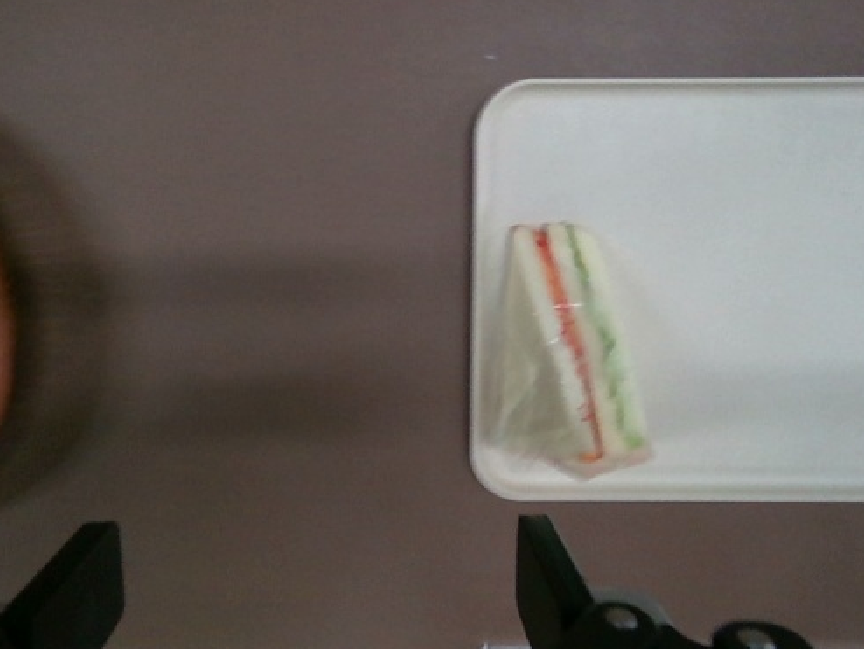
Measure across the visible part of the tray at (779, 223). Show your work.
Actual size ≈ 26.7 cm
Opposite edges: (718, 81), (718, 499)
Size in pixels = 499 - 81 = 418 px
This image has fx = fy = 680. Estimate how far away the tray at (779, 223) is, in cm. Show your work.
Depth = focal length * actual size / size in pixels = 680 * 26.7 / 418 = 43.4 cm
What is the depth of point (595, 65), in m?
0.401
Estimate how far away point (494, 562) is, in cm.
46.5
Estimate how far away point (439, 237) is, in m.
0.424
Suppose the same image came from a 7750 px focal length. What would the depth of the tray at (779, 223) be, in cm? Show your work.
Depth = focal length * actual size / size in pixels = 7750 * 26.7 / 418 = 495.0 cm
